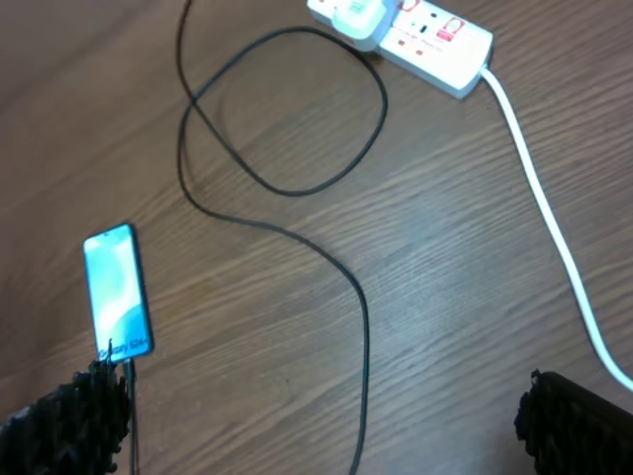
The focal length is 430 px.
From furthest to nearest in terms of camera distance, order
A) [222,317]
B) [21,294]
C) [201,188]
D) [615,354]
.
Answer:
[21,294] → [201,188] → [222,317] → [615,354]

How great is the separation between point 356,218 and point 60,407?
37.9 cm

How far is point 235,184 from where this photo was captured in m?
0.495

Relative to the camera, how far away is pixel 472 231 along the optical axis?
1.316 feet

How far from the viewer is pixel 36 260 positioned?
1.905ft

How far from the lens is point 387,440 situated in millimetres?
401

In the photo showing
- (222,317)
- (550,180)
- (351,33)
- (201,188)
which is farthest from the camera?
(201,188)

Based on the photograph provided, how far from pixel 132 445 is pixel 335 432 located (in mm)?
243

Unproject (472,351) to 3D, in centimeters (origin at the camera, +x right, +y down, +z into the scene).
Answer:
(14.4, 10.5, 38.7)

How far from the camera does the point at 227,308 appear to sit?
1.562 feet

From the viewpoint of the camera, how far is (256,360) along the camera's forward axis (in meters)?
0.456

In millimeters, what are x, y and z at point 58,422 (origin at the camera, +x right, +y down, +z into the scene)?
(-43, 31, 72)

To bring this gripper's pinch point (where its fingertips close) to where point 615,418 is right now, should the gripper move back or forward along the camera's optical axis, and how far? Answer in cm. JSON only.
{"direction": "back", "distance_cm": 2.6}

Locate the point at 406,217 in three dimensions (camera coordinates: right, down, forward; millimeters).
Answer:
(90, -20, 424)

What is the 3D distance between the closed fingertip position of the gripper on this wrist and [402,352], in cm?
33.1

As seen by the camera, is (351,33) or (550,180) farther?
(351,33)

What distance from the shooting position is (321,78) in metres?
0.478

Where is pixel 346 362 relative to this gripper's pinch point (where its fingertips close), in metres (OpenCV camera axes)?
(0.026, 0.089, 0.329)

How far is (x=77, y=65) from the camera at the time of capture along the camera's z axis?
24.07 inches

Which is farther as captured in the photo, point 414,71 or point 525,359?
point 414,71

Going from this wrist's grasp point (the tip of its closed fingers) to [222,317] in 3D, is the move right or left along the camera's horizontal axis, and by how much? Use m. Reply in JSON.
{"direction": "left", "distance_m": 0.107}

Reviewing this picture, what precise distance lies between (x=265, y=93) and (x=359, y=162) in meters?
0.147

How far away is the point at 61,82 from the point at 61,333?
34.9 cm

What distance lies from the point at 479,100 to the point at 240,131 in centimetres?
26.5

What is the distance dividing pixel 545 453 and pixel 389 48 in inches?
16.39

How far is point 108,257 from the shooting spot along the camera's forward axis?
530 millimetres

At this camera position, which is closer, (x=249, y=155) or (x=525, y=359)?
(x=525, y=359)
